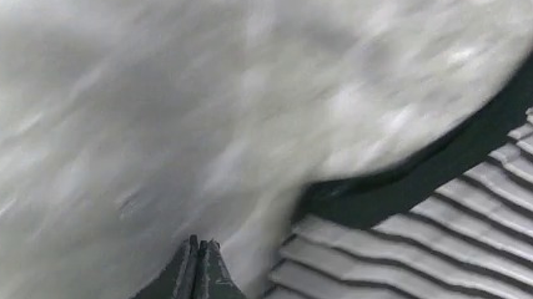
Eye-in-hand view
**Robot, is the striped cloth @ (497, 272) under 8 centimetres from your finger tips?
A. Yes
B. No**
B

